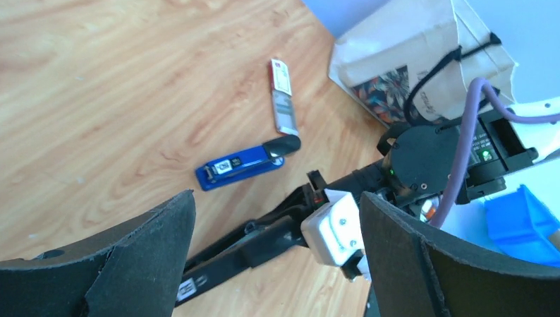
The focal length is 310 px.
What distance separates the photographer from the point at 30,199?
0.277 m

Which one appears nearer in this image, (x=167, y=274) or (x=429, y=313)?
(x=429, y=313)

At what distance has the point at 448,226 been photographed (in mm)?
725

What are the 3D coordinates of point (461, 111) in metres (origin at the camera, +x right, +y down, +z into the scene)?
(0.344, -0.088, 0.575)

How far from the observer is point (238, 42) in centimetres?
55.4

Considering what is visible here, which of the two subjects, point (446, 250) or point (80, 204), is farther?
point (80, 204)

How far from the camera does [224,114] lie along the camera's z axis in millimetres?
462

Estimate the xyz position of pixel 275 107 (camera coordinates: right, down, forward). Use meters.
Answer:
(-0.008, -0.088, 0.530)

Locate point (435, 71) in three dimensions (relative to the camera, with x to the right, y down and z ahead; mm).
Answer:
(281, -157, 549)

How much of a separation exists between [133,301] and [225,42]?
50.9cm

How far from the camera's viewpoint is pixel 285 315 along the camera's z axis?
0.381m

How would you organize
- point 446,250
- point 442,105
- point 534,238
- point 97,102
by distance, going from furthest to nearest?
point 534,238, point 442,105, point 97,102, point 446,250

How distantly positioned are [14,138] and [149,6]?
0.278 metres

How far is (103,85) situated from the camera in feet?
1.197

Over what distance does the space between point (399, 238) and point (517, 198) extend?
0.954m

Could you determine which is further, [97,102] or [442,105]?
[442,105]

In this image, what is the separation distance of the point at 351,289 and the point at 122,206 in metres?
0.348

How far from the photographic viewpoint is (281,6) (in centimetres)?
69.7

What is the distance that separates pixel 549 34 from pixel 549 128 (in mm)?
539

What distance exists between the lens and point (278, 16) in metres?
0.673

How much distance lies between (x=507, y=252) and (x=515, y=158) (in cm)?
73.1

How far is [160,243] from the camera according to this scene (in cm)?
10.3

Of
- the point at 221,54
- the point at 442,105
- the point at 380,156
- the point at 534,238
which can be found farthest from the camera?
the point at 534,238
